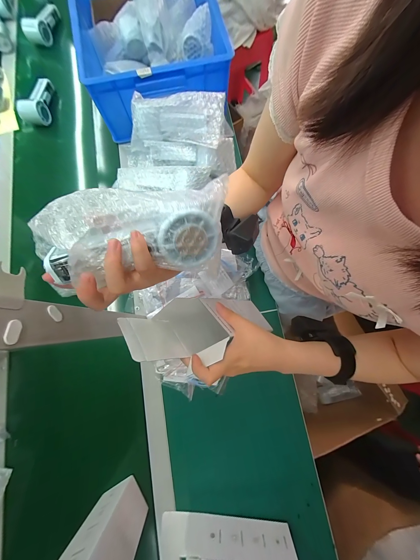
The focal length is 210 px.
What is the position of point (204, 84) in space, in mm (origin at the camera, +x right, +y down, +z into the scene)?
(-13, -475, 507)

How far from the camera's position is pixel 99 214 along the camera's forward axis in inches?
6.72

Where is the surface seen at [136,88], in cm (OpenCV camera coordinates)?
(-16.7, -43.5, 47.5)

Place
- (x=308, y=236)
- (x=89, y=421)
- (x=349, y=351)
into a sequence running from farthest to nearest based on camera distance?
(x=89, y=421)
(x=349, y=351)
(x=308, y=236)

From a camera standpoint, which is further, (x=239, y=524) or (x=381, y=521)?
(x=381, y=521)

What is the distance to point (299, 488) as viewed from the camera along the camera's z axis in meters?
0.428

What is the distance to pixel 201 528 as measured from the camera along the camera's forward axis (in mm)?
398

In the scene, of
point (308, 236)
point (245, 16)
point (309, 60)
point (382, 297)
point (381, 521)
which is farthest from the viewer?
point (245, 16)

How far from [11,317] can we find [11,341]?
0.055 feet

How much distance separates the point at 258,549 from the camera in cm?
36.8

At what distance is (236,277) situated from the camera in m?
0.483

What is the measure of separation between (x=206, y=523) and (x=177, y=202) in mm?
584

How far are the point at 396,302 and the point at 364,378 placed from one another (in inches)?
6.81

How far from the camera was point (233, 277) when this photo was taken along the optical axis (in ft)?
1.581

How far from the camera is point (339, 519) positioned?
0.647 meters

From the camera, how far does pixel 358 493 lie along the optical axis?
706 millimetres

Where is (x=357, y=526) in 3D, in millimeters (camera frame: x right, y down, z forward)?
(440, 737, 626)

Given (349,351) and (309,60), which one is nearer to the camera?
(309,60)

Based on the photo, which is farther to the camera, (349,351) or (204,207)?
(349,351)

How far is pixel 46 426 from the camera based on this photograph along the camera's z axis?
0.522 meters

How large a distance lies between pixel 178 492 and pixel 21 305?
1.634ft

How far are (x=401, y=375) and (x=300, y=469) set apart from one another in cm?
32.5

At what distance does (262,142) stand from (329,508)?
1048 millimetres
